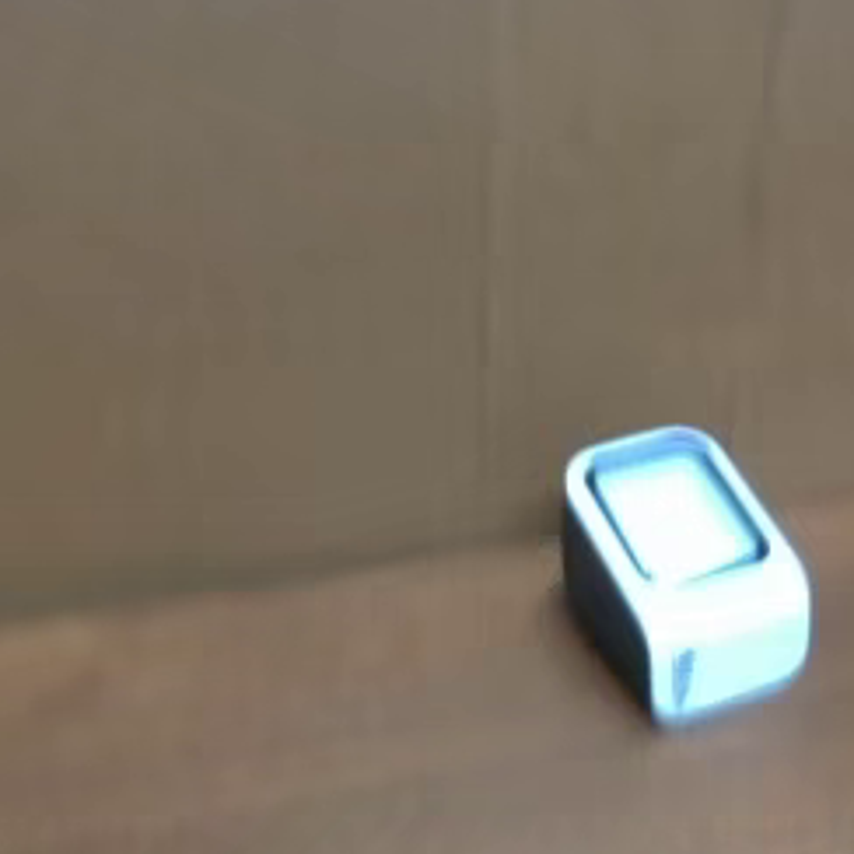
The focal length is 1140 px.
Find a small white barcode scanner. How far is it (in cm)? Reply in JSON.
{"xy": [687, 579], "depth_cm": 53.4}
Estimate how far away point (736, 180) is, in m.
0.58
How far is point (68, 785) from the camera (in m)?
0.53
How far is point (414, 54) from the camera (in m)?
0.52
